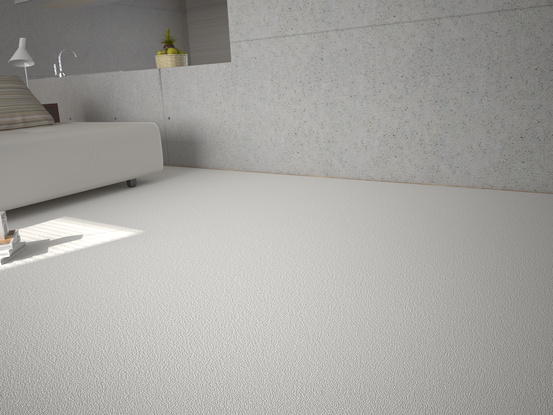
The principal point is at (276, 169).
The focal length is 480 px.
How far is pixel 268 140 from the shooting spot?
430cm

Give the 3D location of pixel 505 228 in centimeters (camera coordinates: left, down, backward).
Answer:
(-119, 31, -248)

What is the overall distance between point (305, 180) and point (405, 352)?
8.34 feet

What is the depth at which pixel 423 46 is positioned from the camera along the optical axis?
341cm

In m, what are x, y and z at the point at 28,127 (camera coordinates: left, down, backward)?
(2.27, -0.39, -4.38)

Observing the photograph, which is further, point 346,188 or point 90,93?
point 90,93

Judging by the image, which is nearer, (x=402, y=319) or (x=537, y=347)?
(x=537, y=347)

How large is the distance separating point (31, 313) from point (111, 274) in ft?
1.30

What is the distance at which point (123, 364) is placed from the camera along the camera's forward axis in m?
1.45

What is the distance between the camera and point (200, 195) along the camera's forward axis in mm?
3603

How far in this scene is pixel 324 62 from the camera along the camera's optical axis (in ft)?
12.6

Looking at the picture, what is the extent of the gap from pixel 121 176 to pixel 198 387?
278cm

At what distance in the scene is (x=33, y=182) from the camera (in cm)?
324

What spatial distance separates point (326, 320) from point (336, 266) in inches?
18.9

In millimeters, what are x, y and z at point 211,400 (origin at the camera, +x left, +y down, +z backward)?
(171, 612, -1262)

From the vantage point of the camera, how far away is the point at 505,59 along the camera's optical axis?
123 inches

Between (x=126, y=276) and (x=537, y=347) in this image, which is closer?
(x=537, y=347)

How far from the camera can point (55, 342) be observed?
160 cm

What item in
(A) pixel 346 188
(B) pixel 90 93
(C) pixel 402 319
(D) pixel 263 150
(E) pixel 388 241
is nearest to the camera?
(C) pixel 402 319

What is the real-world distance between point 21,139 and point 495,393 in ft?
10.5

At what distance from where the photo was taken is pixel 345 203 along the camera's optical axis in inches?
124

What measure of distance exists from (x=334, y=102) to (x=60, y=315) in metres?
2.68

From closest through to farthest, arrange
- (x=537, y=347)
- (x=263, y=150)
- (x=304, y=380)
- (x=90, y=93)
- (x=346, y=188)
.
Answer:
(x=304, y=380)
(x=537, y=347)
(x=346, y=188)
(x=263, y=150)
(x=90, y=93)
